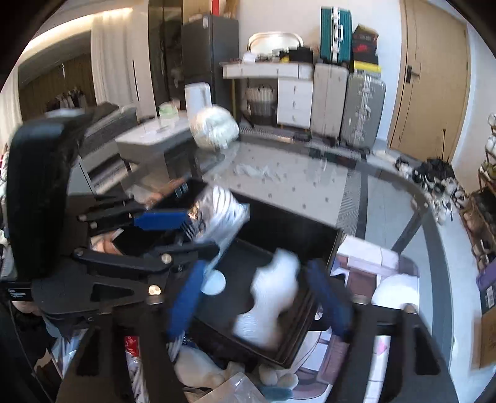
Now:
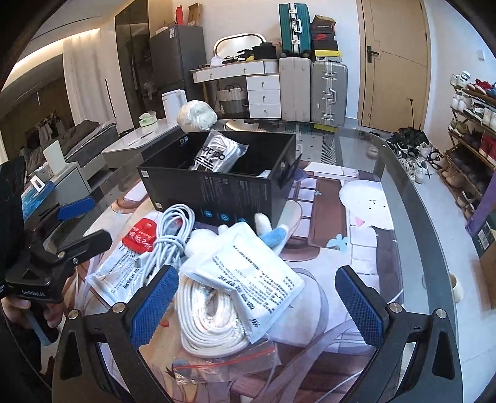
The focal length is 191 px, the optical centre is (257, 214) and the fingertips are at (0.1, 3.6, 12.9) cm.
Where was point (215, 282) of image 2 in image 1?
out of view
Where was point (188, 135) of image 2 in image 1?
[188, 182]
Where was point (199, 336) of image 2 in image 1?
out of view
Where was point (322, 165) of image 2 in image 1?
[358, 246]
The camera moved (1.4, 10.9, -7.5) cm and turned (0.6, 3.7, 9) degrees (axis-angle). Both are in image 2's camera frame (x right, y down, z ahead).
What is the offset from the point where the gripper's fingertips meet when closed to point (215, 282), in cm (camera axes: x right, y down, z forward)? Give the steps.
Same point in image 1: out of view, so can't triangulate
Estimated depth ≈ 12.7 cm
Right of the camera ≈ -2.9 cm
Down from the camera ≈ 4.8 cm
From the fingertips = (right, down, depth) - fingertips = (-2.9, 4.8, 12.7) - (0.1, 3.6, 12.9) = (-3.0, 1.2, -0.2) cm
Would closing now pinch that exact spot? maybe
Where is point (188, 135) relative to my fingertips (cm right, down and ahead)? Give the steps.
Same point in image 1: (188, 182)
Lens distortion: too large to triangulate
Estimated depth ≈ 28.0 cm
Right of the camera ≈ -11.4 cm
Down from the camera ≈ -13.0 cm
From the fingertips = (right, down, depth) - fingertips = (-11.4, -13.0, 28.0) - (0.1, 3.6, 12.9) = (-11.5, -16.6, 15.1) cm
Would closing now pinch that exact spot? no
